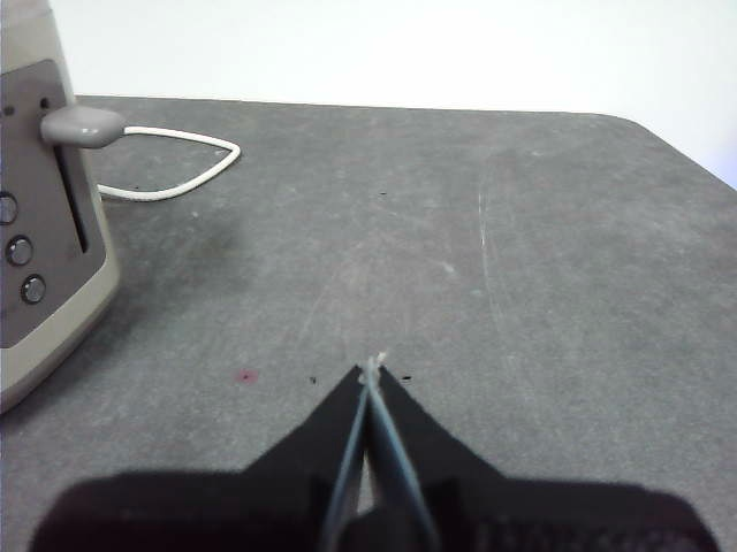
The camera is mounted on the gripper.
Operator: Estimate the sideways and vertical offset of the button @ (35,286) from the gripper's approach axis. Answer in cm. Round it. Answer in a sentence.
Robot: Shift 16 cm to the left and 2 cm down.
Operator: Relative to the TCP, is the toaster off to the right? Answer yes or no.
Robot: No.
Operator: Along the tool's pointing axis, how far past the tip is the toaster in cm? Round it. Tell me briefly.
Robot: Looks like 13 cm.
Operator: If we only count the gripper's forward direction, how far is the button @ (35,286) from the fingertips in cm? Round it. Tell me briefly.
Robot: Roughly 11 cm ahead of the tips.
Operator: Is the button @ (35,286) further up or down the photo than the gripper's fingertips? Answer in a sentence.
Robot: In the photo, the button @ (35,286) appears further up.
